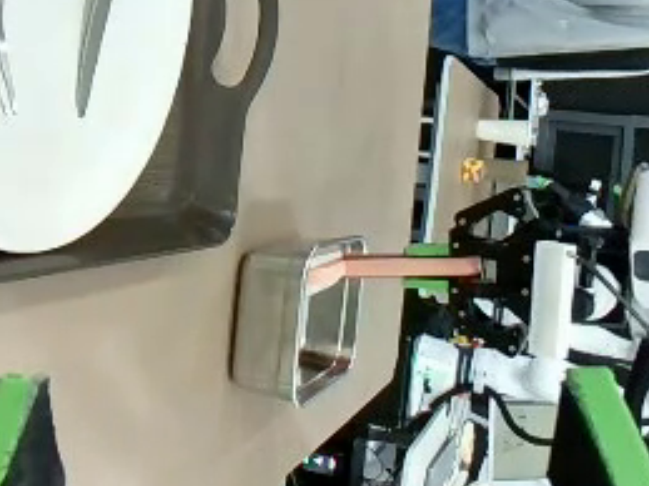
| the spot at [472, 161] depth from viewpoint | 2.72 metres |
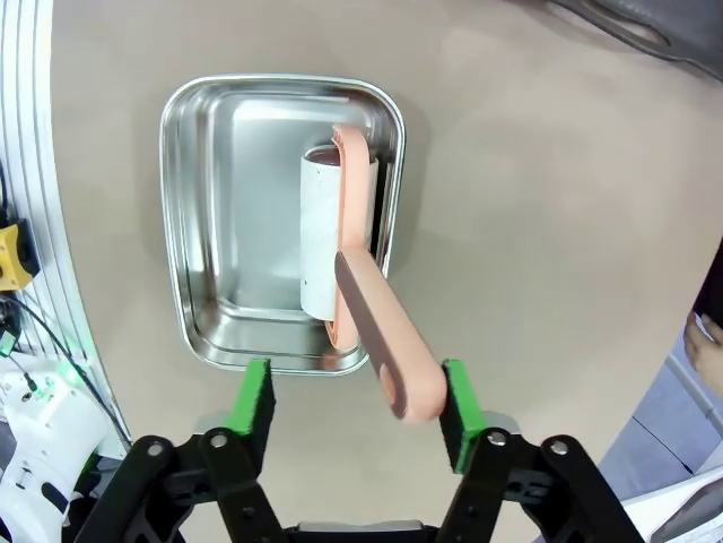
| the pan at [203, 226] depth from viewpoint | 0.26 metres |
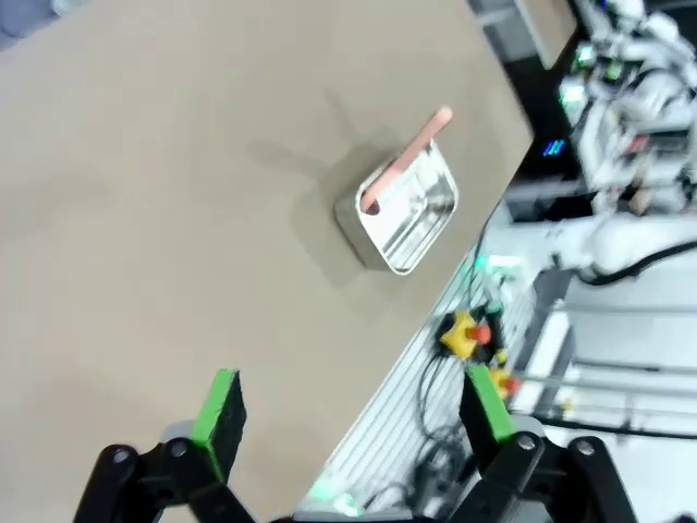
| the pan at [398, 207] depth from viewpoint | 0.56 metres |
